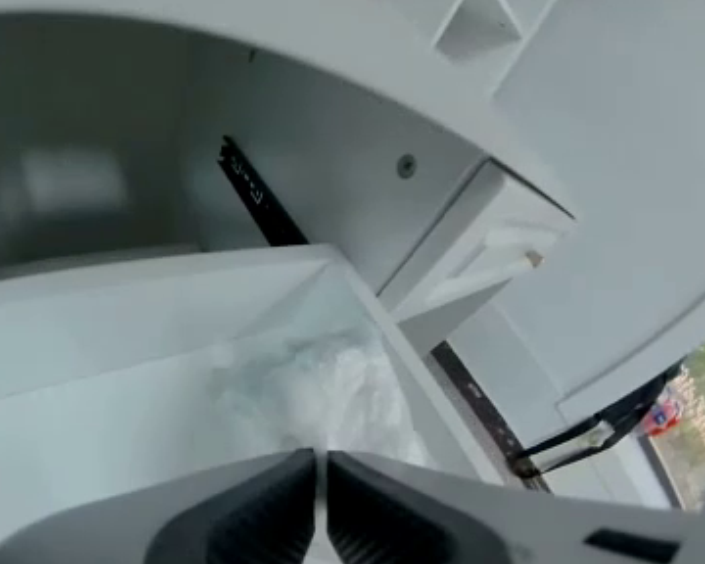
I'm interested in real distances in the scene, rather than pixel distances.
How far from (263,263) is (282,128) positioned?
0.149 m

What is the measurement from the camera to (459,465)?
0.141 m

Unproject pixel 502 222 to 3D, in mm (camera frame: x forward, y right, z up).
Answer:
(200, 106, 43)

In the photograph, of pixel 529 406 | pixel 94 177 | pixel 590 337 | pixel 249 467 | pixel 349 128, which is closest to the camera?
pixel 249 467

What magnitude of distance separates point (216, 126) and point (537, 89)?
77.8cm

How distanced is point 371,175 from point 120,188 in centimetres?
42.2

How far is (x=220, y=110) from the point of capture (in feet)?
1.004

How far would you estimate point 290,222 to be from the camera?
0.838 ft

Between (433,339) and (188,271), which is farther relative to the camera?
(433,339)

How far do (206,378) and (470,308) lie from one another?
2.208 ft

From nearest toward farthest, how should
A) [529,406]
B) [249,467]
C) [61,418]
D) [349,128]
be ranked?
[249,467] → [61,418] → [349,128] → [529,406]

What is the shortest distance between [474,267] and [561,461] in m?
1.101

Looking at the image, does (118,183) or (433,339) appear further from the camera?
(433,339)

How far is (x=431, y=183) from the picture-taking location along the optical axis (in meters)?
0.162

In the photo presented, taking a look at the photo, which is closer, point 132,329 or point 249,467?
point 249,467

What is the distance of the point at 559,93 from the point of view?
0.611m

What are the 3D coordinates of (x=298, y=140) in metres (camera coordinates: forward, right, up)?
(0.228, -0.042, 0.117)

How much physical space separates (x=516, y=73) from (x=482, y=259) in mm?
753

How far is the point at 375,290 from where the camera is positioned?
0.209 m

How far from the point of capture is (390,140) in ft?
0.563

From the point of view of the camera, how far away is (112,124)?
0.304 metres

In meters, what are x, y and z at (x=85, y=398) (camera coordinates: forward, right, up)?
(0.122, -0.152, -0.066)

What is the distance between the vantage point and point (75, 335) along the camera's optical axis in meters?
0.104
